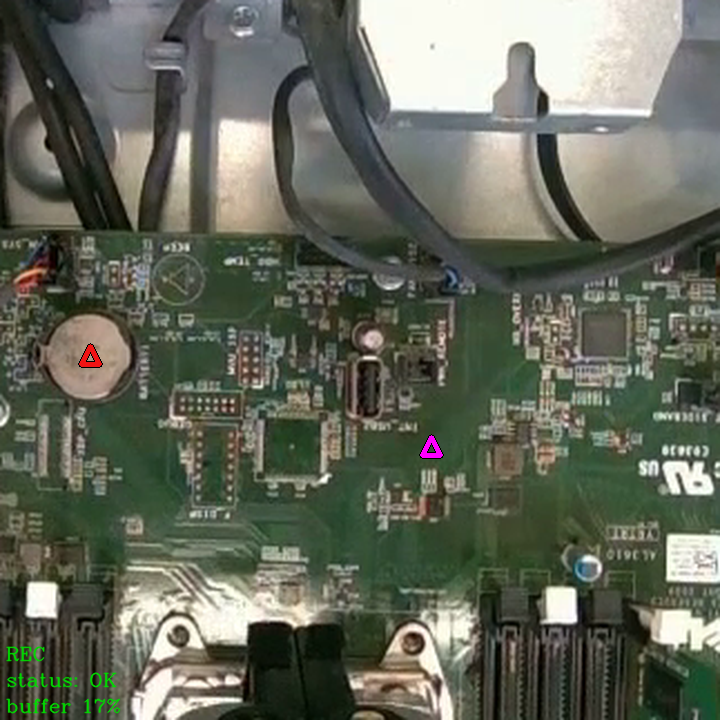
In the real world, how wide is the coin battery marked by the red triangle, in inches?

0.8

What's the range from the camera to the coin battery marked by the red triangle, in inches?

8.1

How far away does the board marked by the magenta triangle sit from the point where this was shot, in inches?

8.3

